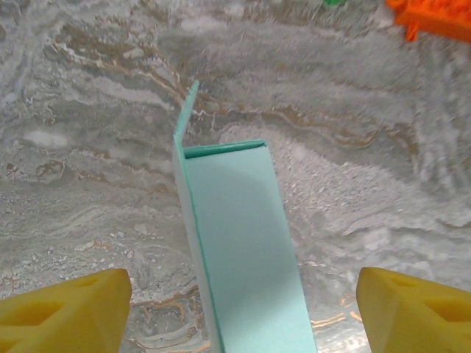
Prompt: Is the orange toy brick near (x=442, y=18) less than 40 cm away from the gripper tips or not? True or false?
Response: True

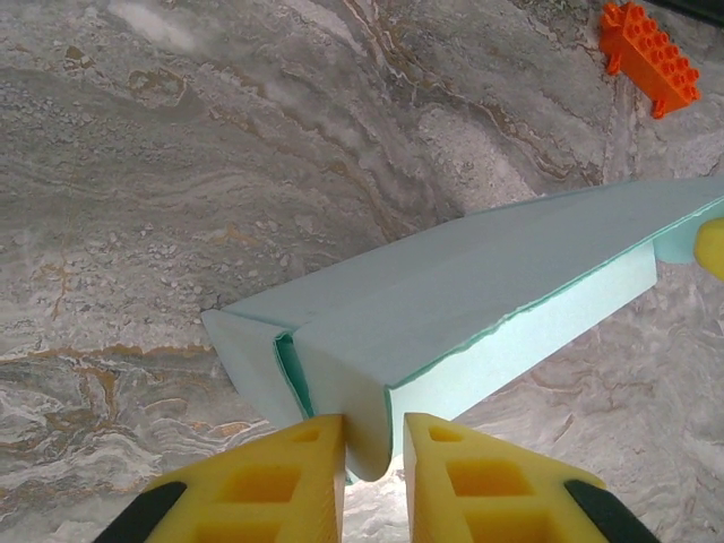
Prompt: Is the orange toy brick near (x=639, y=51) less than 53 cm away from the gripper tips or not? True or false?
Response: True

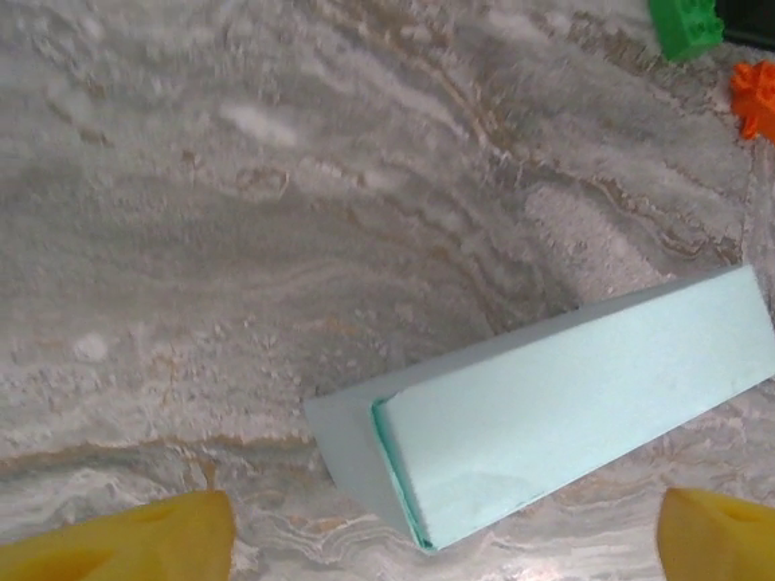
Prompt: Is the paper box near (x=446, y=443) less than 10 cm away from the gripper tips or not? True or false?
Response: True

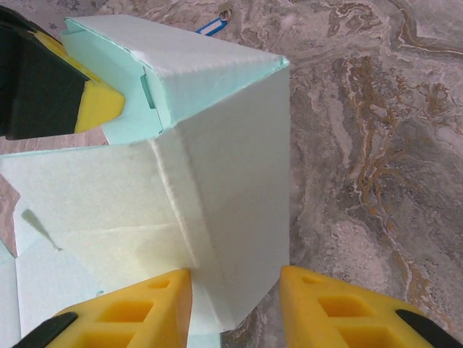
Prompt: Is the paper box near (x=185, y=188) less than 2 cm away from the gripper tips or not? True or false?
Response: False

